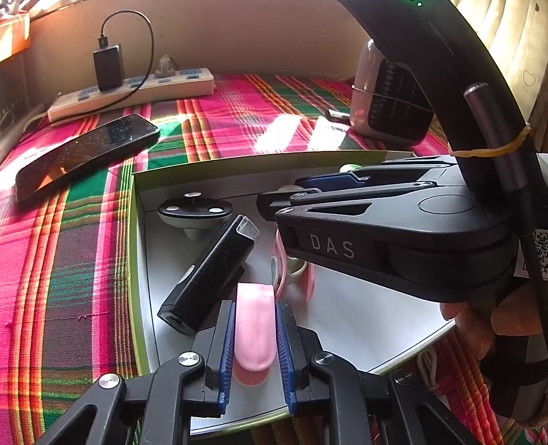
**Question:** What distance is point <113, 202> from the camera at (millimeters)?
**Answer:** 176 millimeters

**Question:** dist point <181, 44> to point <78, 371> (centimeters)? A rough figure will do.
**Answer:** 52 centimeters

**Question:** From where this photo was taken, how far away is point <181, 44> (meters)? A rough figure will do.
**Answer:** 0.39 meters

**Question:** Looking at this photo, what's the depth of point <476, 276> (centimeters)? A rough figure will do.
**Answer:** 5 centimeters

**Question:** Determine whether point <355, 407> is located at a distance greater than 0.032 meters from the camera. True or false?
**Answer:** True

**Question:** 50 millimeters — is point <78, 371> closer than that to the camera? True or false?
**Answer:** False

